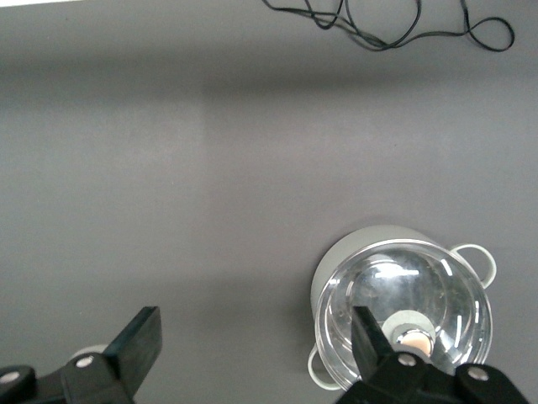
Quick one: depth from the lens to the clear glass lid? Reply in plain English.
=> The range from the camera to the clear glass lid is 53.1 cm.
